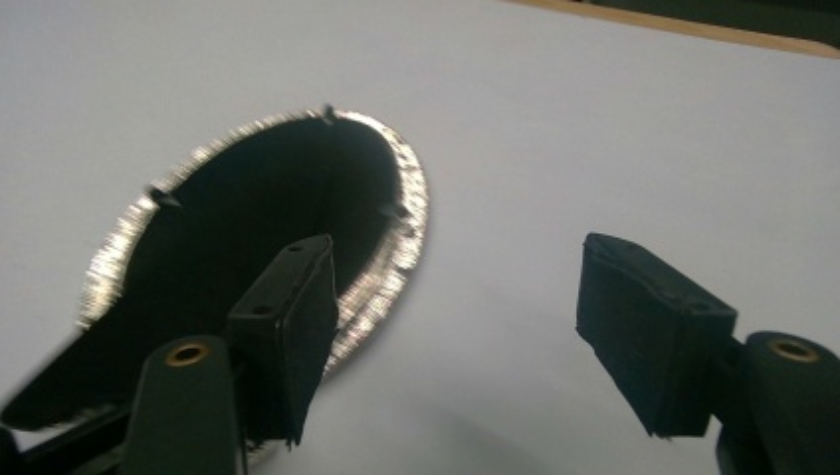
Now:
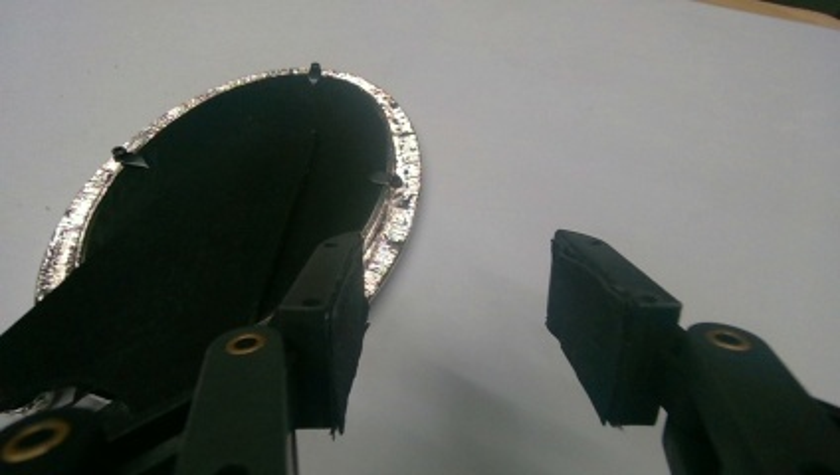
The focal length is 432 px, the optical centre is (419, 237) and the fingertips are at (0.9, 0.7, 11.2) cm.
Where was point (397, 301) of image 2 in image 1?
[408, 326]
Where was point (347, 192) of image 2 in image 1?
[358, 224]
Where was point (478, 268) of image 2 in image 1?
[488, 293]
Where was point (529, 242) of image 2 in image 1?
[543, 265]
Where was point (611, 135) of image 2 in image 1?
[611, 162]
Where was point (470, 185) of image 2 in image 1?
[477, 215]
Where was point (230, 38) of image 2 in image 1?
[250, 83]
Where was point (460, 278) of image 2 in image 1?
[470, 302]
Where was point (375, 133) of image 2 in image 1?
[383, 167]
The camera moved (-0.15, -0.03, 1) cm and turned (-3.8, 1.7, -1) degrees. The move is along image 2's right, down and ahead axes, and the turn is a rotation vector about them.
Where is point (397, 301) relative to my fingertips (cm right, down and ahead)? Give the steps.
Same point in image 1: (408, 326)
Lens distortion: small
Corrected for the turn = (408, 326) rotated by (3.8, -1.7, 1) degrees = (394, 296)
Shift in y = 296 − 301 = -5 px, too small to triangulate
Depth by eye ≈ 14.8 cm
Right of the camera = (x − centre x) × depth / focal length = (397 − 419) × 14.8 / 432 = -0.8 cm
Down from the camera = (y − centre y) × depth / focal length = (301 − 237) × 14.8 / 432 = 2.2 cm
Offset = (right, down, depth) − fingertips = (-0.8, 2.2, 14.8) − (0.9, 0.7, 11.2) = (-1.7, 1.5, 3.6) cm
Between the fingers? no
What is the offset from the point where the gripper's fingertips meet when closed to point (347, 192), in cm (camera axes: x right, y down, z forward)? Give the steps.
Same point in image 1: (358, 224)
Lens distortion: small
Corrected for the turn = (358, 224) rotated by (3.8, -1.7, 1) degrees = (345, 194)
Shift in x = 345 − 347 = -2 px, too small to triangulate
Depth by eye ≈ 18.0 cm
Right of the camera = (x − centre x) × depth / focal length = (347 − 419) × 18.0 / 432 = -3.0 cm
Down from the camera = (y − centre y) × depth / focal length = (192 − 237) × 18.0 / 432 = -1.9 cm
Offset = (right, down, depth) − fingertips = (-3.0, -1.9, 18.0) − (0.9, 0.7, 11.2) = (-3.9, -2.6, 6.8) cm
Between the fingers? no
